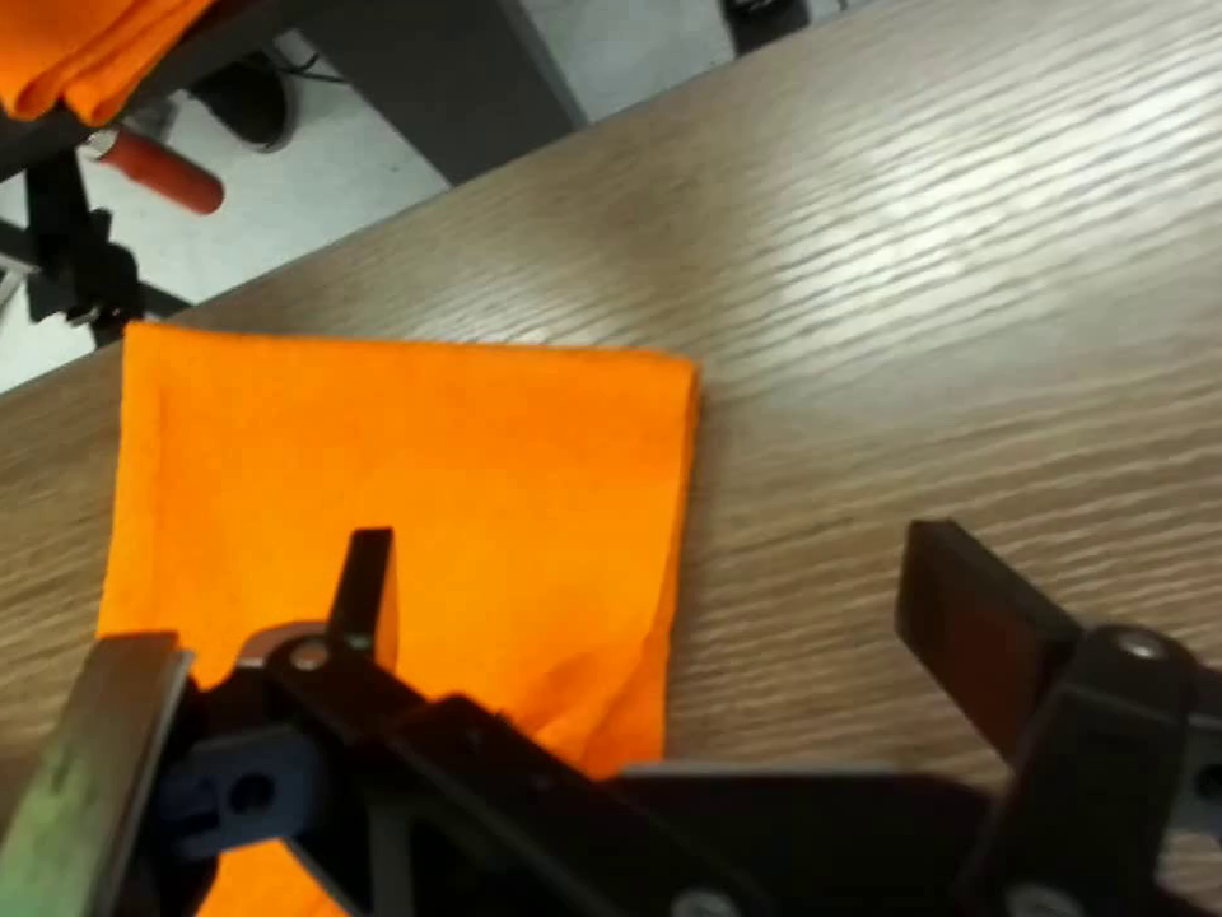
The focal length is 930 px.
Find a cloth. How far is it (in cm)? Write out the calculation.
Pixel: (505, 450)
Opposite edges: (115, 516), (677, 568)
Span in the image = √((677 − 115)² + (568 − 516)²) = 564 px
Physical span ≈ 14.5 cm
Distance = focal length × physical span / span in the image = 930 × 14.5 / 564 = 23.9 cm
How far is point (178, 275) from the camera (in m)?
1.117
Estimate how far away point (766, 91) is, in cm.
22.0
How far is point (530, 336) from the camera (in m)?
0.235
